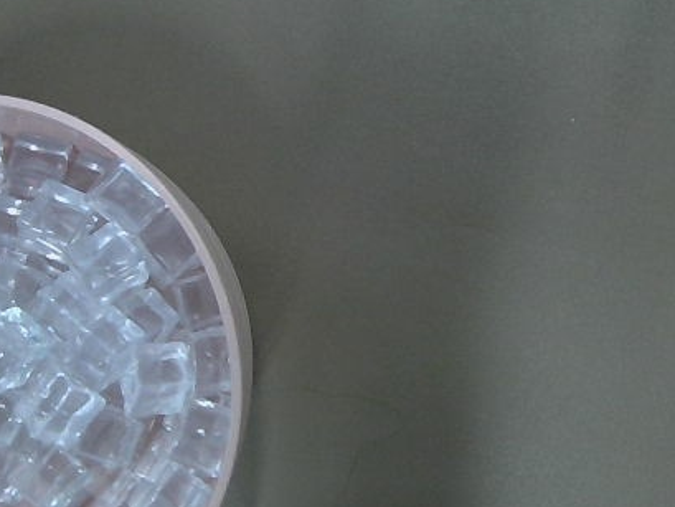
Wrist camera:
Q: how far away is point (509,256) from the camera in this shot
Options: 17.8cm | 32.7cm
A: 32.7cm
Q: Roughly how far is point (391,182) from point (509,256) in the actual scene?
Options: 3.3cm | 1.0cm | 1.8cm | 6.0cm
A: 6.0cm
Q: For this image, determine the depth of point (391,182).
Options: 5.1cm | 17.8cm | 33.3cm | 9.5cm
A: 33.3cm
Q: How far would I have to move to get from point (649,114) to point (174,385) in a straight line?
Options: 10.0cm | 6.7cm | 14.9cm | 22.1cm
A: 22.1cm
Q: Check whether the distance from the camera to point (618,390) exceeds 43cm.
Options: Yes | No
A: No
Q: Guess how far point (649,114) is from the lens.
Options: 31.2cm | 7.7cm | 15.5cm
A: 31.2cm
